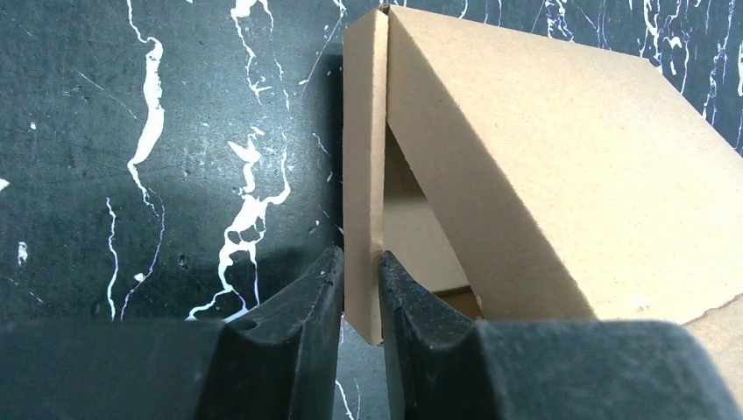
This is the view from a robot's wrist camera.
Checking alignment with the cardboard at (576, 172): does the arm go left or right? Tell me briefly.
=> The answer is right.
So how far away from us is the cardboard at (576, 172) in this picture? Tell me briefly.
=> The cardboard at (576, 172) sits about 12.5 cm away.
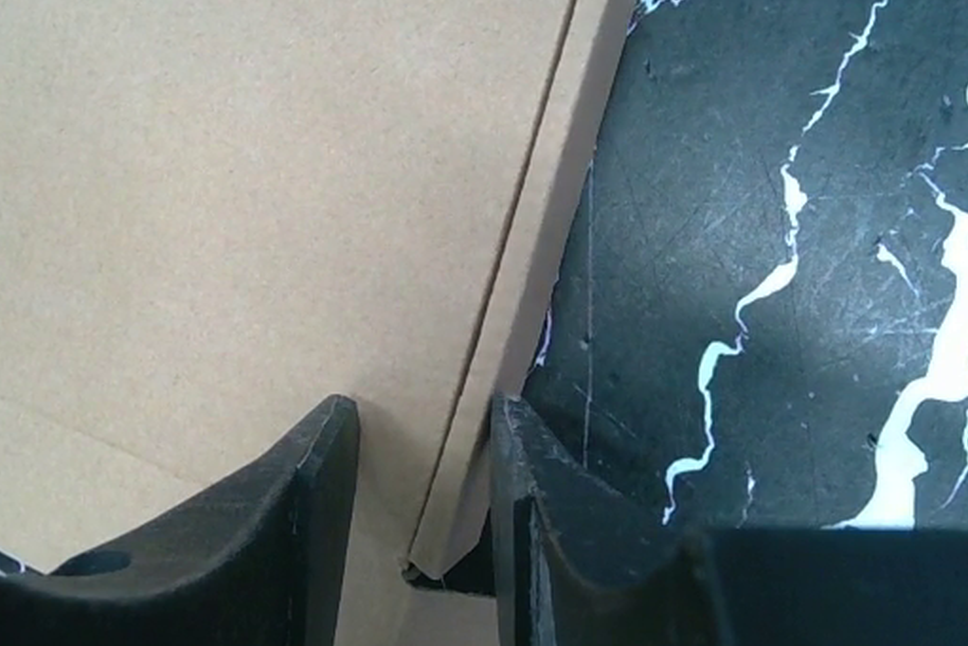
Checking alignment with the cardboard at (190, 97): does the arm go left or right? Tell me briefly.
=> The answer is left.
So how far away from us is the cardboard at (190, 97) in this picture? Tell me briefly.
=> The cardboard at (190, 97) sits about 16.5 cm away.
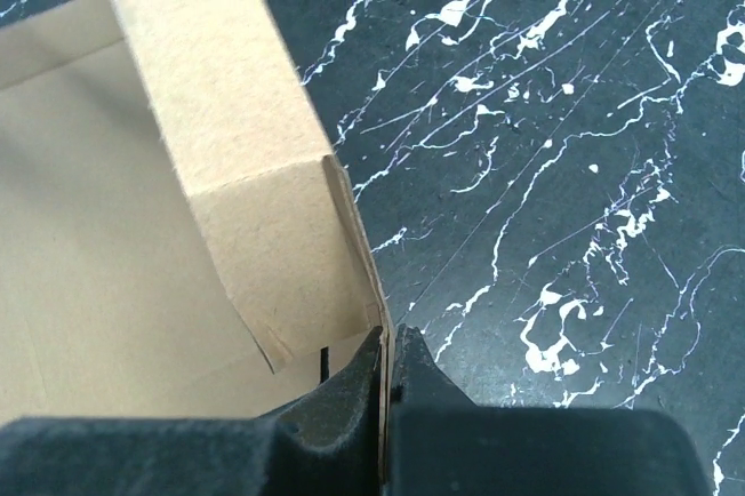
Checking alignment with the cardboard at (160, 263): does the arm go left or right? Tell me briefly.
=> The answer is left.
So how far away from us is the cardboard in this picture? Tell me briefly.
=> The cardboard sits about 24.2 cm away.
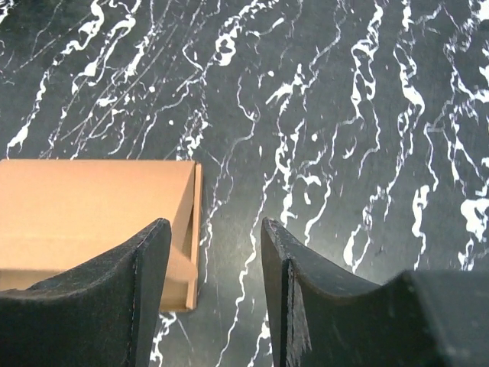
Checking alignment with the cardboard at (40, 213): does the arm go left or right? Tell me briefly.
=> The answer is left.
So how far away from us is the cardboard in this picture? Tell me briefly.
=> The cardboard sits about 22.4 cm away.
